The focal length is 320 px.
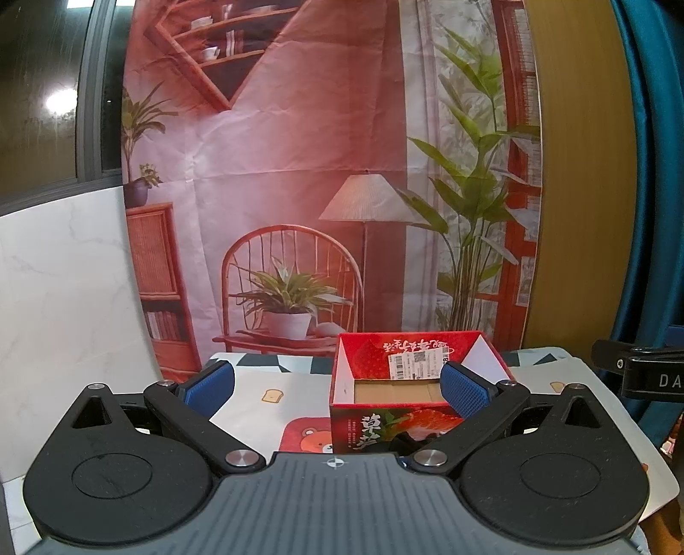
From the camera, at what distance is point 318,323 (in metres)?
0.94

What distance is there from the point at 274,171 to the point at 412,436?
2.297ft

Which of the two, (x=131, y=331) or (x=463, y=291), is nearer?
(x=463, y=291)

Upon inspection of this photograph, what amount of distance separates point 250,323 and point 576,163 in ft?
3.49

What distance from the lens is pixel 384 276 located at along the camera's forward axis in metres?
0.87

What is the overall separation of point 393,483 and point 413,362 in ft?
2.11

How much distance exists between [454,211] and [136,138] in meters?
0.98

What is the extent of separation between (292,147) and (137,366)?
1.06 meters

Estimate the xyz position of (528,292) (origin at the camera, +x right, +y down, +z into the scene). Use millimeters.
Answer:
(573, 17, 833)

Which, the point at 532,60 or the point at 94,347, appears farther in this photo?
the point at 94,347

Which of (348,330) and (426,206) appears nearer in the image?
(426,206)

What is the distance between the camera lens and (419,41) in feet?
2.09

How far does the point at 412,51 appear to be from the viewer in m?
0.65

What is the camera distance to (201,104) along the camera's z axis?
74.6cm

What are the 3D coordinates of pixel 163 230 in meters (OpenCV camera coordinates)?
(-0.531, -0.173, 0.878)

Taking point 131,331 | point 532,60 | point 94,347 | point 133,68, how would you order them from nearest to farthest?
point 532,60, point 133,68, point 94,347, point 131,331

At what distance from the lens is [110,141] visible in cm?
102.1

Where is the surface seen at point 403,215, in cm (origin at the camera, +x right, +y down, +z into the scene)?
(17.5, -18.5, 80.8)

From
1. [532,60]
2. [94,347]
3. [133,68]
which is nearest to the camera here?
[532,60]

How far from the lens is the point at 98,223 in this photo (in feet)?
3.06

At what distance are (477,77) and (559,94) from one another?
0.25 metres

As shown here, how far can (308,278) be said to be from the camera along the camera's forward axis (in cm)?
89.2

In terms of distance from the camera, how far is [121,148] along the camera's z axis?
0.80 metres
